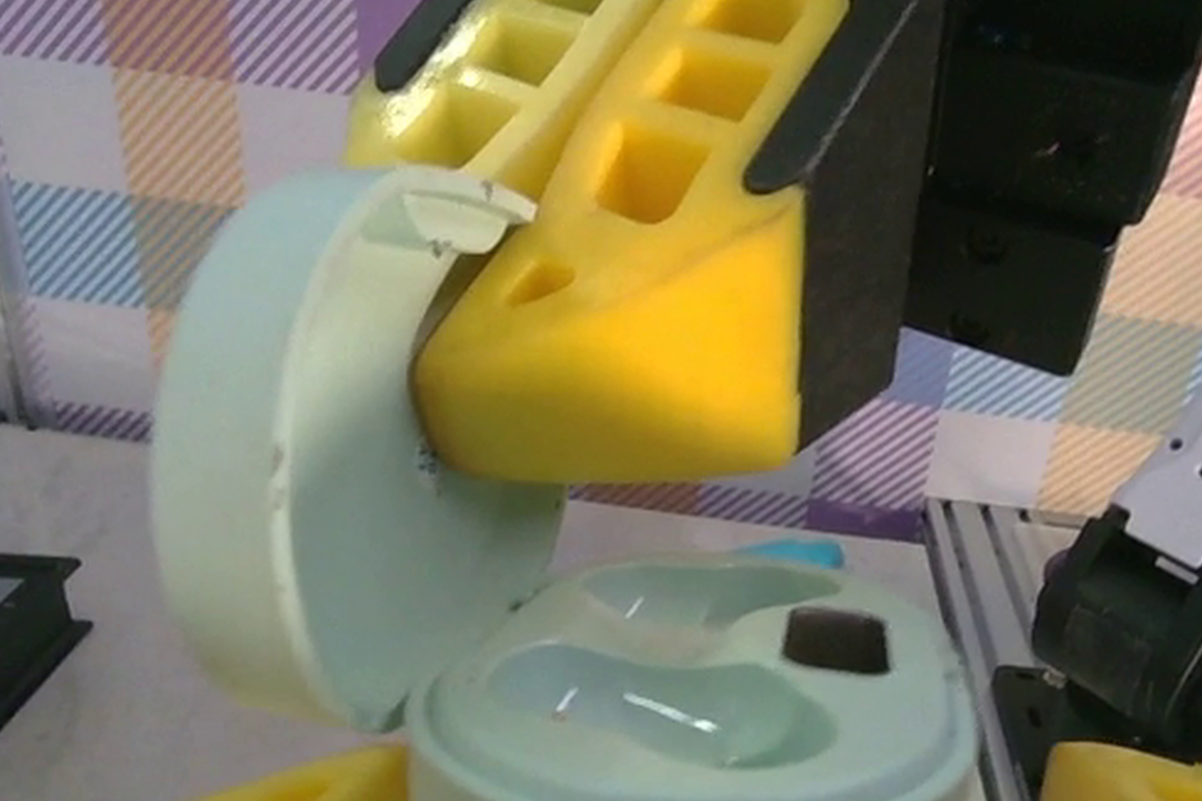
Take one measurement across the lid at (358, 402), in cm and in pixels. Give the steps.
Real size ≈ 4.4 cm
Edges: (358, 171), (358, 728)
Size in pixels = 728 - 171 = 557 px
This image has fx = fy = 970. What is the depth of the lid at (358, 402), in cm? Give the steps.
Depth = focal length · real size / size in pixels = 970 · 4.4 / 557 = 7.7 cm
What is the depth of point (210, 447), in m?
0.068
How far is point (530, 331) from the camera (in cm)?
8.3
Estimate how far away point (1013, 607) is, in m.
0.630
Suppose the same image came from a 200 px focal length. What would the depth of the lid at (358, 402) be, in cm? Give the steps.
Depth = focal length · real size / size in pixels = 200 · 4.4 / 557 = 1.6 cm
